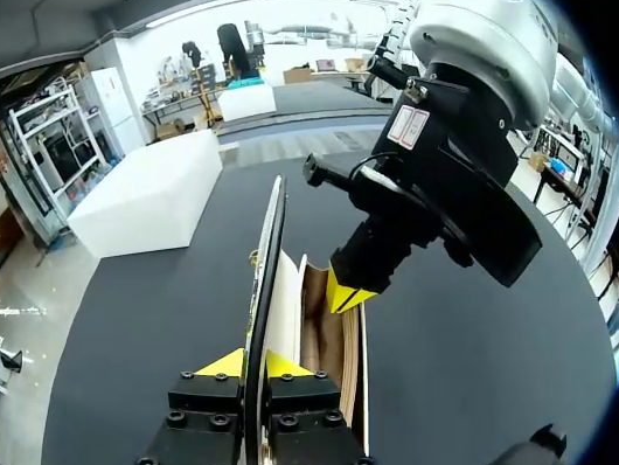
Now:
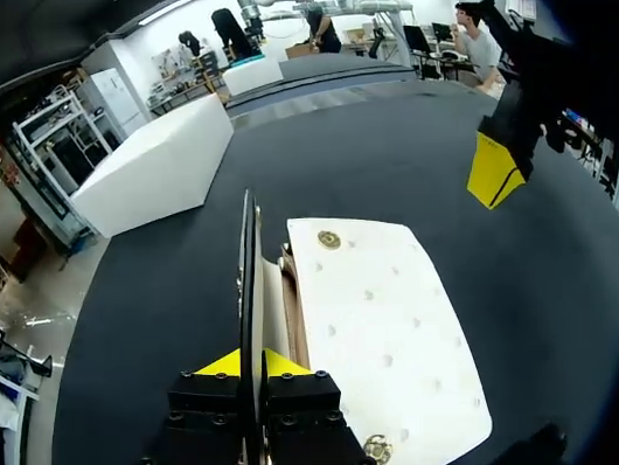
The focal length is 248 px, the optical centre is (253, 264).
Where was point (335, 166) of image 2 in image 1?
[308, 224]
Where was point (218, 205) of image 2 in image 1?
[204, 247]
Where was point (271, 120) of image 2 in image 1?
[257, 163]
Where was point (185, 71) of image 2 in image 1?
[182, 80]
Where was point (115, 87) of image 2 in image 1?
[112, 87]
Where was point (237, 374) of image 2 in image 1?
on the gripper
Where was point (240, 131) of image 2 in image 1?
[227, 168]
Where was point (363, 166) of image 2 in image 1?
[333, 227]
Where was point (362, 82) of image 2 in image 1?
[351, 124]
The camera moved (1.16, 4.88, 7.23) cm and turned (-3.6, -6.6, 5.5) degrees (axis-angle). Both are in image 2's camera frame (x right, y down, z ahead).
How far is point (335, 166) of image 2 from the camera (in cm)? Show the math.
Same point in image 1: (308, 224)
Lens distortion: too large to triangulate
Estimated depth: about 40.0 cm
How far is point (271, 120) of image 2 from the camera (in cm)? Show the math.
Same point in image 1: (257, 163)
Lens distortion: too large to triangulate
Estimated depth: about 67.2 cm
